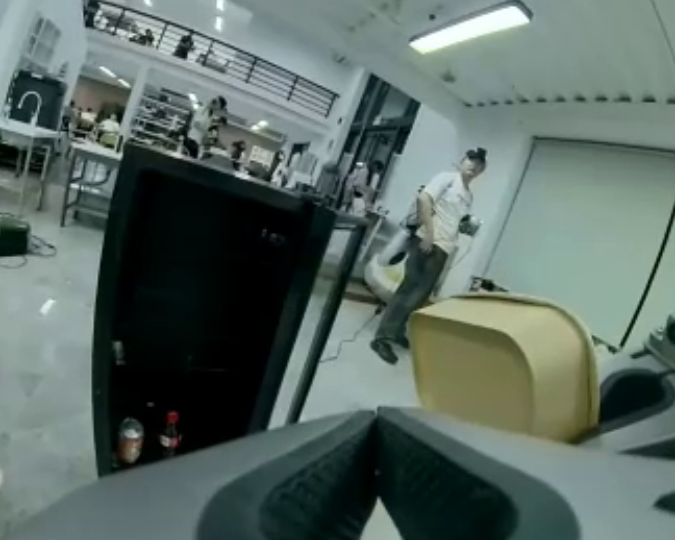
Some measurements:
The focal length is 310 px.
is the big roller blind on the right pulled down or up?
It's pulled down.
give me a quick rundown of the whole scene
It's a bright, white two-level workspace with people around tables in the back and a railed balcony above. Up close there's a black cabinet with a couple of bottles at the bottom, and a beige bin beside it. A person in a light shirt and dark pants stands behind the bin, and the gripper jaws are at the bottom of the view.
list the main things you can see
black cabinet, bottles, beige bin, gripper, people, tables
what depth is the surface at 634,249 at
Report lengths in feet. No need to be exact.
7
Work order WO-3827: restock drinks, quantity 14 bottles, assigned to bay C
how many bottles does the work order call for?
14 bottles
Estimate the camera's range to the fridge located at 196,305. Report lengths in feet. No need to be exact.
2
